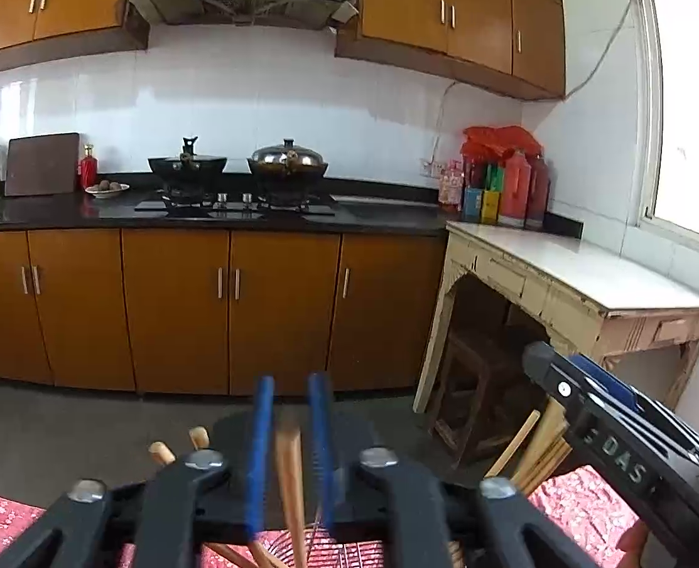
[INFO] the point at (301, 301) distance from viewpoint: 5 feet
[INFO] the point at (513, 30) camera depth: 5 feet
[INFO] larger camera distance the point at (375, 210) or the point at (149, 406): the point at (375, 210)
